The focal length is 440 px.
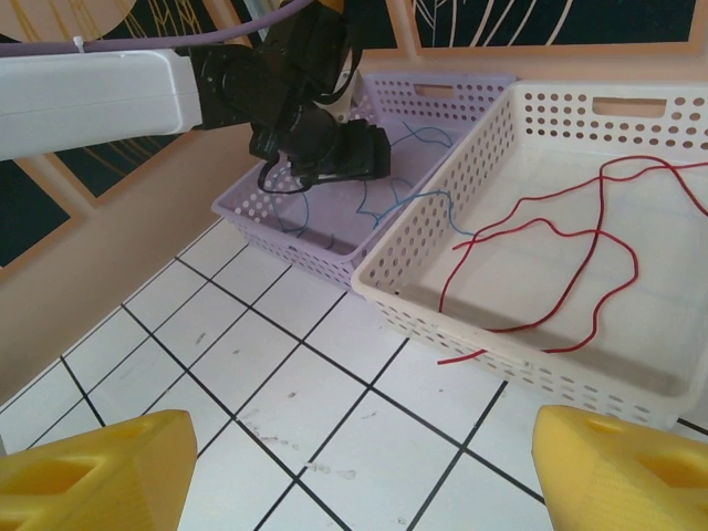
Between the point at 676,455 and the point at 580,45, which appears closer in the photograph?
the point at 676,455

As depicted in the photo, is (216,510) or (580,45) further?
(580,45)

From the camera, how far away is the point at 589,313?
37.4cm

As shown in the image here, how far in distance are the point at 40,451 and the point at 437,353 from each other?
1.170ft

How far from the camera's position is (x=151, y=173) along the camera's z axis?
2.212ft

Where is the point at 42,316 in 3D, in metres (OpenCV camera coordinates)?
(-0.446, 0.067, 0.620)

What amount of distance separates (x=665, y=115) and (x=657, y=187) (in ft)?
0.234

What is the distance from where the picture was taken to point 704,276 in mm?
362

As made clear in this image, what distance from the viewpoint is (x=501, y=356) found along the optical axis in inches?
11.85

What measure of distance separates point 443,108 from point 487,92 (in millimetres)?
79

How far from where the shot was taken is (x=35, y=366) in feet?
2.071

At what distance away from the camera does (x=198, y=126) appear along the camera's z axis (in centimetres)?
32.2

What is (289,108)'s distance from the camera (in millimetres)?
369

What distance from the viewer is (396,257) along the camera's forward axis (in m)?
0.423

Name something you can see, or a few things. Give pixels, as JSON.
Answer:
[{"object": "red cable", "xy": [587, 259]}]

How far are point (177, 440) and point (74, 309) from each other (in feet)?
2.224

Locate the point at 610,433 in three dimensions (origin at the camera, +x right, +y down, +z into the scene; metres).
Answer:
(0.045, 0.029, 0.076)

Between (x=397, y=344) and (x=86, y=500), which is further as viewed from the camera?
(x=397, y=344)
